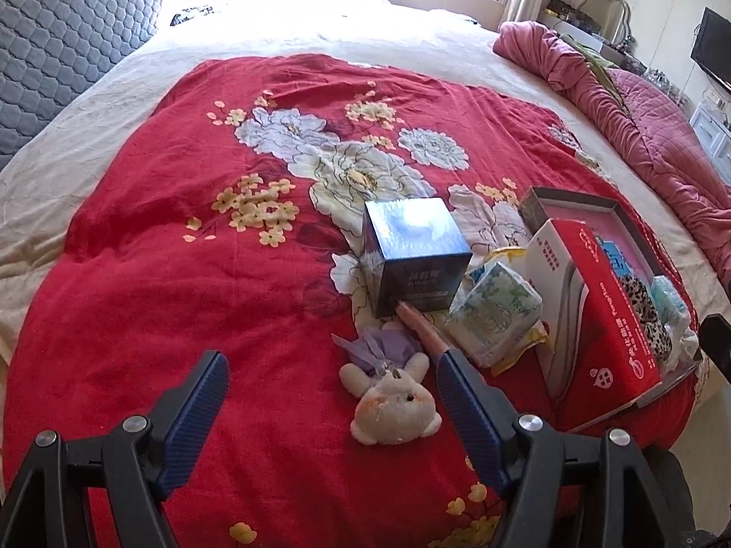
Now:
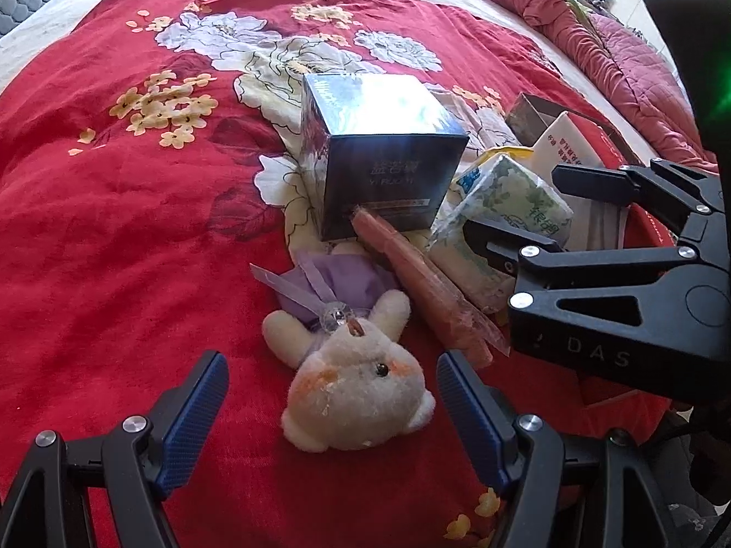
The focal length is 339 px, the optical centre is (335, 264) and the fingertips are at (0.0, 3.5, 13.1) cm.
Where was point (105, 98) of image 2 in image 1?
[206, 193]
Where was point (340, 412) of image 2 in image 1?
[386, 419]
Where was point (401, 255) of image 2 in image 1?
[425, 332]
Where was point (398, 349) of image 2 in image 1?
[420, 387]
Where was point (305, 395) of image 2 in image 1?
[366, 410]
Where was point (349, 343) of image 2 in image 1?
[392, 382]
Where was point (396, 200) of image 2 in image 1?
[425, 292]
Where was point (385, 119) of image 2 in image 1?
[419, 242]
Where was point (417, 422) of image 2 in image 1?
[430, 429]
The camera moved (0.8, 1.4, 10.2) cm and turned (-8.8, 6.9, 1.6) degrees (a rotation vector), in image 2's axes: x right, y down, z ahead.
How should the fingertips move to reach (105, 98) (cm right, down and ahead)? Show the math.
Same point in image 1: (206, 193)
Lens distortion: too large to triangulate
Estimated depth ≈ 20.8 cm
Right of the camera ≈ -19.1 cm
Down from the camera ≈ -13.9 cm
From the fingertips = (right, down, depth) - fingertips = (-19.1, -13.9, 20.8) - (0.0, 3.5, 13.1) = (-19.1, -17.4, 7.7) cm
If I closed now, would that point be between the fingertips? no
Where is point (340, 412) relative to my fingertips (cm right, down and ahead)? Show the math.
Same point in image 1: (386, 419)
Lens distortion: too large to triangulate
Estimated depth ≈ 11.2 cm
Right of the camera ≈ 0.2 cm
Down from the camera ≈ 5.2 cm
From the fingertips = (right, down, depth) - fingertips = (0.2, 5.2, 11.2) - (0.0, 3.5, 13.1) = (0.2, 1.7, -1.9) cm
If I closed now, would that point be between the fingertips? maybe
